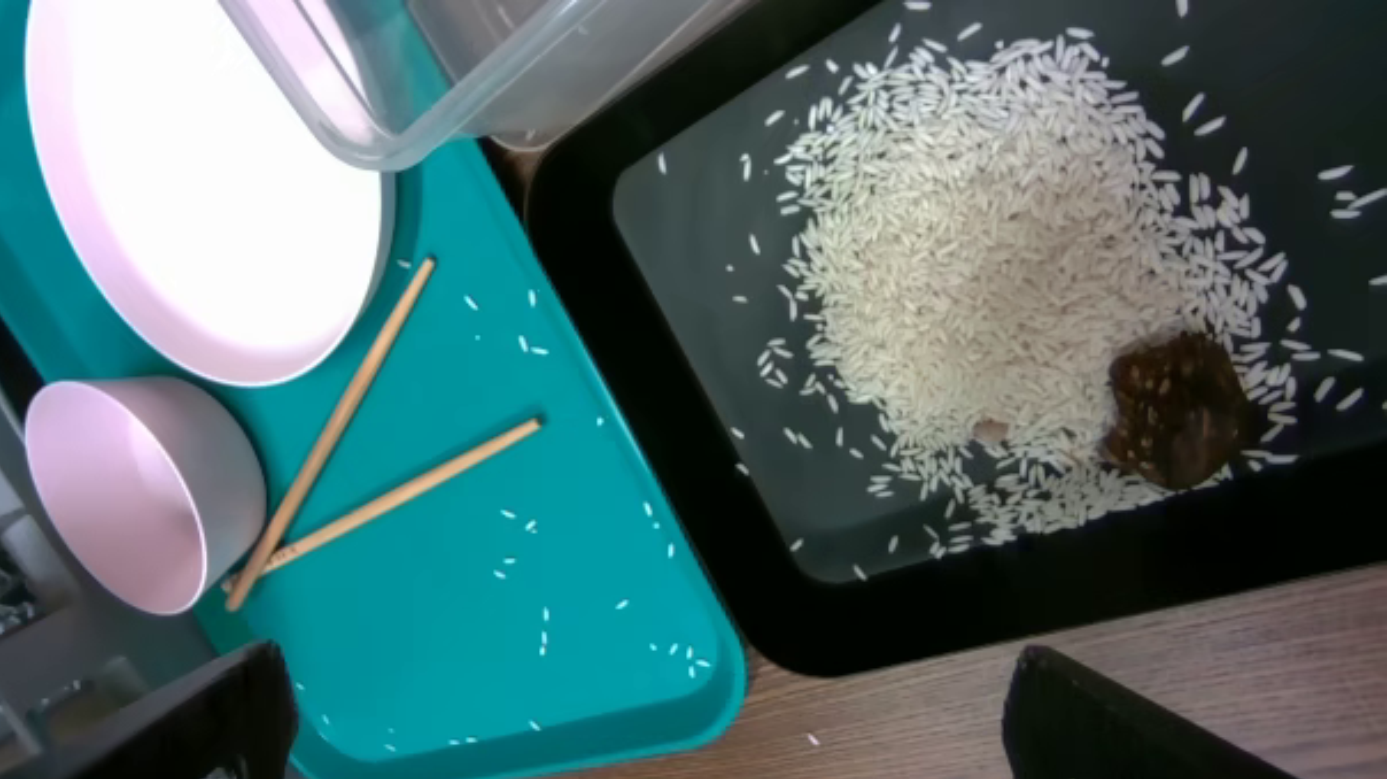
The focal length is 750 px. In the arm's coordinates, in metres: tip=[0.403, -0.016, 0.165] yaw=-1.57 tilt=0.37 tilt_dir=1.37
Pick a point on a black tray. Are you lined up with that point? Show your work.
Black tray: at (1277, 527)
Spot straight below the gripper: (832, 350)
Offset right in the picture: about 0.127 m
Offset up in the picture: about -0.036 m
Picture right, in the arm's axes = (cos(yaw), sin(yaw)) = (cos(-1.57), sin(-1.57)) = (0.001, -1.000)
Picture up, in the arm's axes = (-sin(yaw), cos(yaw)) = (1.000, 0.001)
Move = offset right * picture right + offset up * picture up = 0.127 * (0.001, -1.000) + (-0.036) * (1.000, 0.001) = (-0.036, -0.127) m
New position = tip + move = (0.403, -0.016) + (-0.036, -0.127) = (0.367, -0.143) m
Length of the move = sqrt((-0.036)^2 + (-0.127)^2) = 0.132 m
Lined up (within 0.02 m)? 0.132 >= 0.02, so no
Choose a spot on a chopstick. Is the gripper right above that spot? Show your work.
Chopstick: at (380, 352)
Spot straight below the gripper: (832, 350)
Offset right in the picture: about -0.182 m
Offset up in the picture: about -0.020 m
Picture right, in the arm's axes = (cos(yaw), sin(yaw)) = (cos(-1.57), sin(-1.57)) = (0.001, -1.000)
Picture up, in the arm's axes = (-sin(yaw), cos(yaw)) = (1.000, 0.001)
Move = offset right * picture right + offset up * picture up = -0.182 * (0.001, -1.000) + (-0.020) * (1.000, 0.001) = (-0.020, 0.182) m
New position = tip + move = (0.403, -0.016) + (-0.020, 0.182) = (0.383, 0.166) m
Length of the move = sqrt((-0.020)^2 + 0.182^2) = 0.183 m
Lined up (within 0.02 m)? 0.183 >= 0.02, so no
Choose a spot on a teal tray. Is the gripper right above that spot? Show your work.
Teal tray: at (439, 708)
Spot straight below the gripper: (832, 350)
Offset right in the picture: about -0.177 m
Offset up in the picture: about -0.207 m
Picture right, in the arm's axes = (cos(yaw), sin(yaw)) = (cos(-1.57), sin(-1.57)) = (0.001, -1.000)
Picture up, in the arm's axes = (-sin(yaw), cos(yaw)) = (1.000, 0.001)
Move = offset right * picture right + offset up * picture up = -0.177 * (0.001, -1.000) + (-0.207) * (1.000, 0.001) = (-0.207, 0.177) m
New position = tip + move = (0.403, -0.016) + (-0.207, 0.177) = (0.196, 0.161) m
Length of the move = sqrt((-0.207)^2 + 0.177^2) = 0.272 m
Lined up (within 0.02 m)? 0.272 >= 0.02, so no
